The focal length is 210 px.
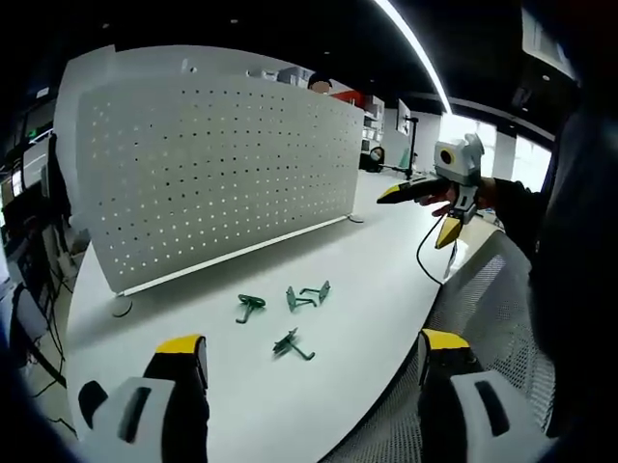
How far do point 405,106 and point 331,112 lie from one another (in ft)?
6.435

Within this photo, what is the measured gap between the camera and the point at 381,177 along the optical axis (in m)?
1.767

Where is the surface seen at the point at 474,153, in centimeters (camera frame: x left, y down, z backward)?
(-24.9, -13.1, -21.4)

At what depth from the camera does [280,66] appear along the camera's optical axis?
2377 millimetres

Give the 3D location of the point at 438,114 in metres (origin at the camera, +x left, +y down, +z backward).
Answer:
(-3.384, -3.329, -3.837)

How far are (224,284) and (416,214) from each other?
80.7 cm

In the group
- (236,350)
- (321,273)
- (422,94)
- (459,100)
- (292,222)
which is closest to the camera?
(236,350)

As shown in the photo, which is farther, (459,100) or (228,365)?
(459,100)

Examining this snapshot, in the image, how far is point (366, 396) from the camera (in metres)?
0.178

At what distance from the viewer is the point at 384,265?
1.430 feet

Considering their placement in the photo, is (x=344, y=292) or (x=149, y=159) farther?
(x=344, y=292)

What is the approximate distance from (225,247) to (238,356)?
239mm

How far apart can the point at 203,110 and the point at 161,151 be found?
97 millimetres

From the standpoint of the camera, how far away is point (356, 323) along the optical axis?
0.285 metres

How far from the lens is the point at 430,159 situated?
4186 millimetres

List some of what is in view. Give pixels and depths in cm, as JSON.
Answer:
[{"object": "white perforated mounting plate", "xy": [213, 175], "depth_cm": 32.4}, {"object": "white table", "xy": [367, 289], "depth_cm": 35.9}]

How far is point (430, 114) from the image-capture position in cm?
397.3

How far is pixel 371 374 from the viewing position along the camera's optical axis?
0.206 metres
